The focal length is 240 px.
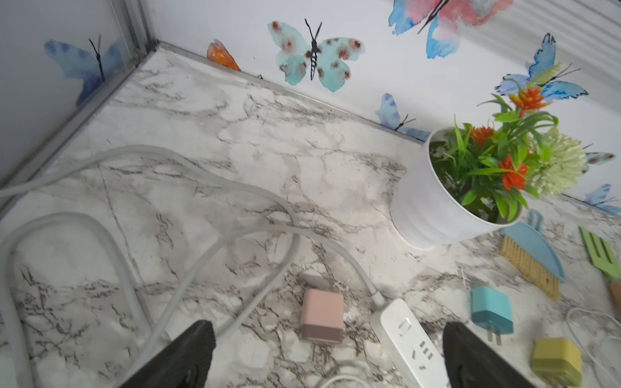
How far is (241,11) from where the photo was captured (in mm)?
364

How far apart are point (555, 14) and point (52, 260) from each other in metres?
0.619

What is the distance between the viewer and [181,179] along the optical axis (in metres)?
0.300

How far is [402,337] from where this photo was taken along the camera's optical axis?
0.249 m

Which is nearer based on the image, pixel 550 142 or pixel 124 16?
pixel 550 142

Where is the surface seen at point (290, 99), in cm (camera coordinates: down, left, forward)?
(-15.4, 3.2, 42.0)

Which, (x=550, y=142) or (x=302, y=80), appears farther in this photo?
(x=302, y=80)

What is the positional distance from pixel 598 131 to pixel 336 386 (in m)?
0.593

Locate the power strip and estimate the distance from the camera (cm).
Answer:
[409, 343], 24.7 cm

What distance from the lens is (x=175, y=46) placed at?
424 mm

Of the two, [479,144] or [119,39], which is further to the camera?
[119,39]

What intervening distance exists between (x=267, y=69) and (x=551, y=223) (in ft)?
1.996

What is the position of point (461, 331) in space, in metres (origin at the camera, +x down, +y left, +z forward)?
(0.045, -0.053, 0.081)

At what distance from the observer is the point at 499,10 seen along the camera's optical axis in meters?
0.299

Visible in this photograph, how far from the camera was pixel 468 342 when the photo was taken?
0.247 ft

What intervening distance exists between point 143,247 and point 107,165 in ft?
0.347

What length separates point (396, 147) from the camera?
16.82 inches

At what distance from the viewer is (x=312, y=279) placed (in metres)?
0.282
